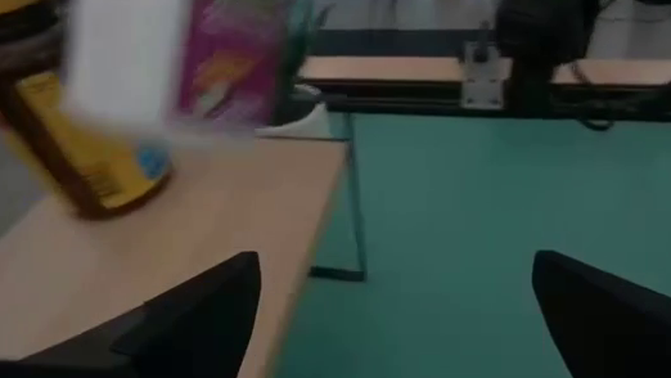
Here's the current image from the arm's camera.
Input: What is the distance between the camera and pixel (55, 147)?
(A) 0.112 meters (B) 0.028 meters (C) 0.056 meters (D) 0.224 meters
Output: (D) 0.224 meters
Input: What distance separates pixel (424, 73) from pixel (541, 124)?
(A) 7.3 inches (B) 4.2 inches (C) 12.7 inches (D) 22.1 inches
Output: (A) 7.3 inches
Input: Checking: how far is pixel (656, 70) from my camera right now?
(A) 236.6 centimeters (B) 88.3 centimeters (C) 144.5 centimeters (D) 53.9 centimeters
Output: (D) 53.9 centimeters
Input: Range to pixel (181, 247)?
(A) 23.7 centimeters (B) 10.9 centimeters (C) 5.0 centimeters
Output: (A) 23.7 centimeters
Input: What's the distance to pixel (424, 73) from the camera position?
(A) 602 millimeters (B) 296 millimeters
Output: (A) 602 millimeters
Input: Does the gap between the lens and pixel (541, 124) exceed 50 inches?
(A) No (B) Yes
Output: (A) No
